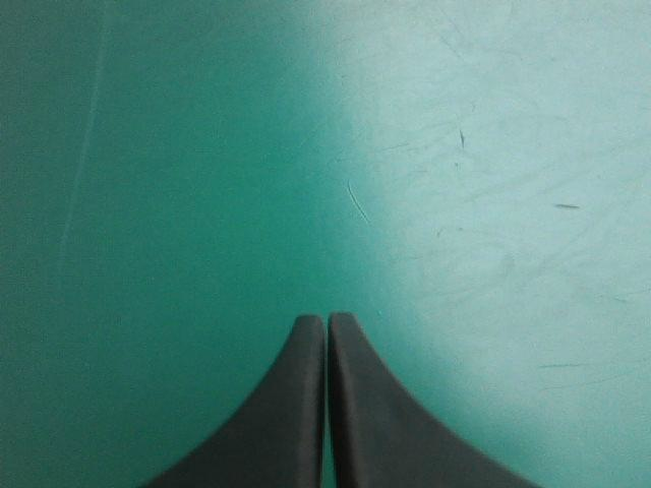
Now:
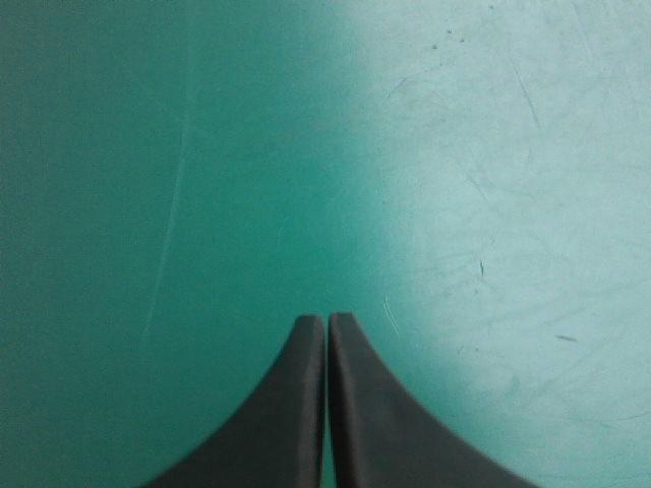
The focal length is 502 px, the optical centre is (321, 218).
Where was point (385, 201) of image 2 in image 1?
[347, 75]
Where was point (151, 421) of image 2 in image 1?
[80, 344]
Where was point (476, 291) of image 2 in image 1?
[459, 164]
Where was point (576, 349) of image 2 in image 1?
[579, 217]
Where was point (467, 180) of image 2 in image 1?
[442, 42]
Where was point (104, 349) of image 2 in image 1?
[23, 267]
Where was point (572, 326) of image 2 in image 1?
[573, 192]
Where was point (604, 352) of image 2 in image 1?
[613, 217]
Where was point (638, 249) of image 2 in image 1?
[645, 99]
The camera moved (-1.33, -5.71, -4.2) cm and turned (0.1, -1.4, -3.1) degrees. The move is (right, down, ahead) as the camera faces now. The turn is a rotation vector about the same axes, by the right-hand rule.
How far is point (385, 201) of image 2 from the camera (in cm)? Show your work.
Match in image 1: (347, 75)
Lens distortion: small
Without the rotation = (347, 75) rotated by (-0.1, 1.4, 3.1) degrees = (367, 78)
Shift in y = 78 − 201 = -123 px
Pixels from centre = 78 − 218 = -140 px
Depth = (focal length × move down − pixels from centre × move ahead) / shift = (502 × (-5.71) − (-140) × (-4.2)) / (-123) = (-2866.42 − 588) / (-123) = -3454.42 / (-123) = 28.1 cm
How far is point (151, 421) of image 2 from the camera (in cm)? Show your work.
Match in image 1: (80, 344)
Lens distortion: small
Without the rotation = (80, 344) rotated by (-0.1, 1.4, 3.1) degrees = (88, 331)
Shift in y = 331 − 421 = -90 px
Pixels from centre = 331 − 218 = 113 px
Depth = (focal length × move down − pixels from centre × move ahead) / shift = (502 × (-5.71) − 113 × (-4.2)) / (-90) = (-2866.42 − (-474.6)) / (-90) = -2391.82 / (-90) = 26.6 cm
